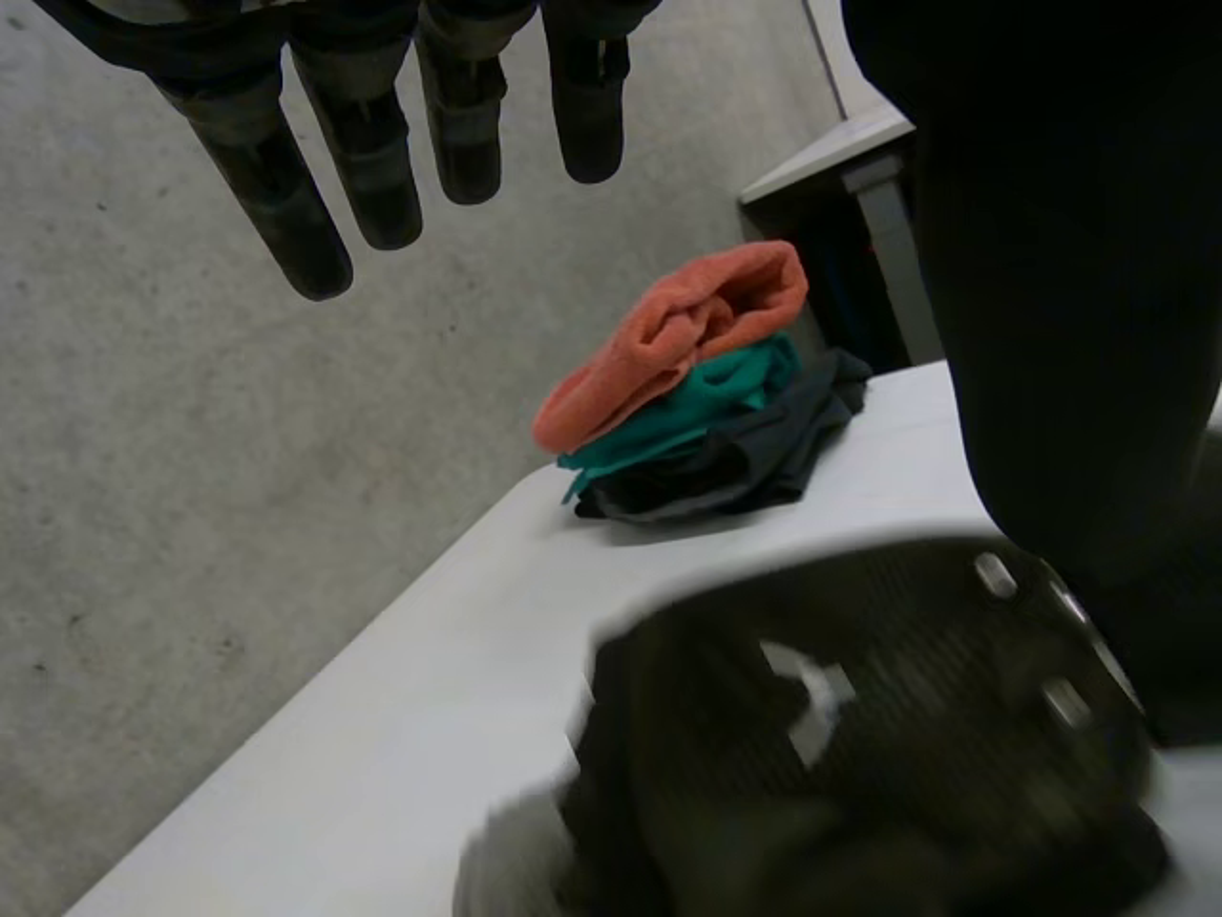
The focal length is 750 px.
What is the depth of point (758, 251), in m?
0.625
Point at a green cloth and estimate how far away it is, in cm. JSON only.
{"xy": [736, 383], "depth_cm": 58.2}
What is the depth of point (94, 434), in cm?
59.8
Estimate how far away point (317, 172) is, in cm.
81.1
